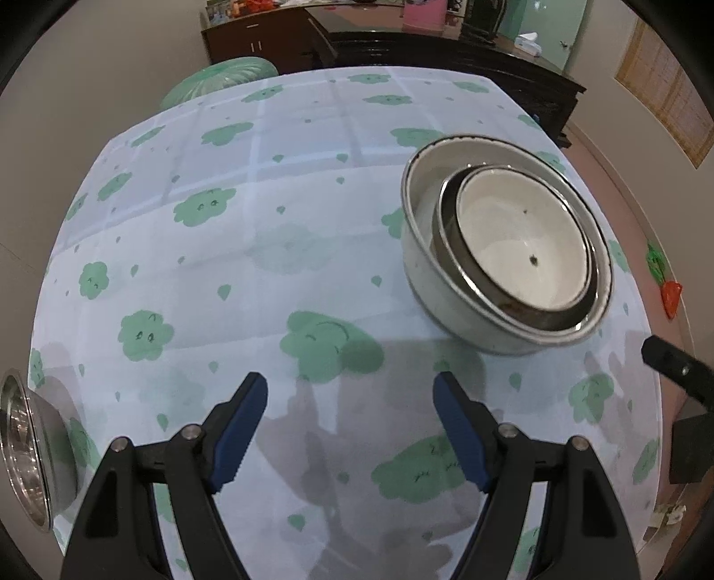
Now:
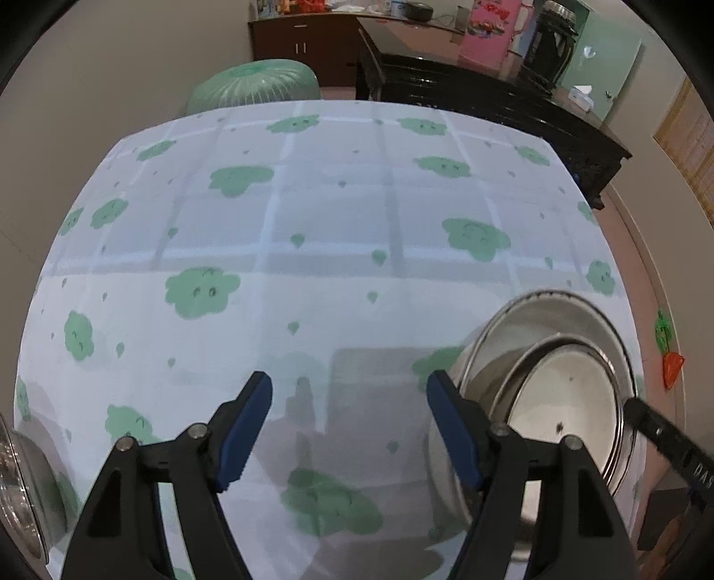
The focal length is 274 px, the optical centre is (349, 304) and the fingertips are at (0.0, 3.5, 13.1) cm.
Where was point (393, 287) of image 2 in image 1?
[356, 172]
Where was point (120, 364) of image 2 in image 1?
[134, 281]
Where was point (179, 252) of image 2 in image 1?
[183, 188]
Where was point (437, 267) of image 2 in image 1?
[390, 157]
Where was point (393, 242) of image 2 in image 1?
[352, 147]
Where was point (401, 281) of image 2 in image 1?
[362, 169]
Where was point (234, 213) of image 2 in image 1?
[225, 153]
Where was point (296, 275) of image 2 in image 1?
[279, 178]
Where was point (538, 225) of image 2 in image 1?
[477, 127]
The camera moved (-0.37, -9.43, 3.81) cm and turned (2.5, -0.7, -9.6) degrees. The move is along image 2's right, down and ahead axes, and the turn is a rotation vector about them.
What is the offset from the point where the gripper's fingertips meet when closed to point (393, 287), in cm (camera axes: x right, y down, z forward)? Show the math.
Match in image 1: (356, 172)
Lens distortion: too large to triangulate
Depth by eye: about 19.6 cm
Right of the camera = (x - centre x) * depth / focal length = (393 - 349) * 19.6 / 274 = 3.1 cm
Down from the camera = (y - centre y) * depth / focal length = (287 - 304) * 19.6 / 274 = -1.2 cm
Offset = (right, down, depth) - fingertips = (3.1, -1.2, 19.6) - (0.0, 3.5, 13.1) = (3.1, -4.7, 6.5) cm
Between the fingers? no
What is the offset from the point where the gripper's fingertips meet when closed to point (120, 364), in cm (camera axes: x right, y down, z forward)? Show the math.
Match in image 1: (134, 281)
Lens distortion: too large to triangulate
Depth by eye: about 15.9 cm
Right of the camera: about -18.5 cm
Down from the camera: about 4.8 cm
Offset = (right, down, depth) - fingertips = (-18.5, 4.8, 15.9) - (0.0, 3.5, 13.1) = (-18.5, 1.3, 2.8) cm
Between the fingers? no
